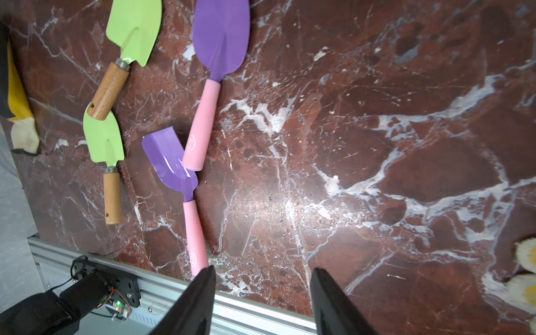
**Question:** my fingertips and the purple shovel located at (162, 147): how far apart?
A: 22.9 cm
B: 11.8 cm
**Answer:** A

